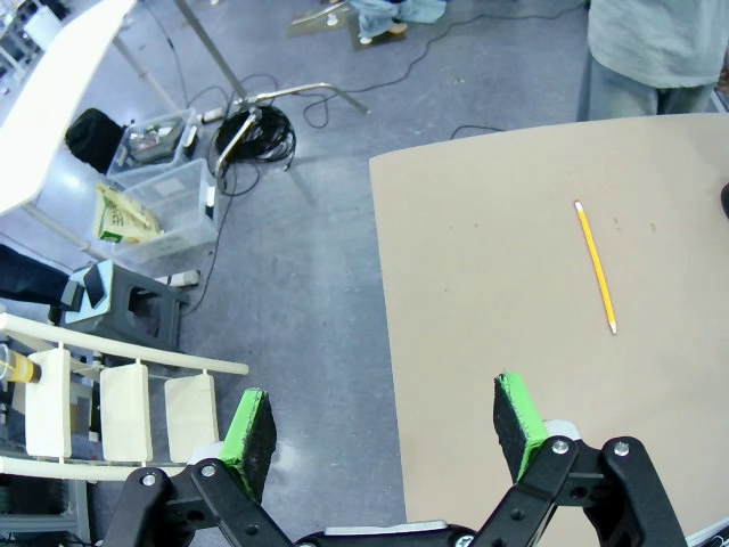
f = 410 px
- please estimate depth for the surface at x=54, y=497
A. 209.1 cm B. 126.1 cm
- B.
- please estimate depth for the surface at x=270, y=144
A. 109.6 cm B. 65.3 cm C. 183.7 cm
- C.
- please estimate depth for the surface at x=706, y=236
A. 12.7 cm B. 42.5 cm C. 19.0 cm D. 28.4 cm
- B.
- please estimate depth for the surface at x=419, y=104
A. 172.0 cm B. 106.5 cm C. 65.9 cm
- A.
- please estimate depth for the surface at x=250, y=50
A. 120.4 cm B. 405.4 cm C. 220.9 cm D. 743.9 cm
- C.
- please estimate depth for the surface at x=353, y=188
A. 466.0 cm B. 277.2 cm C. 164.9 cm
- C.
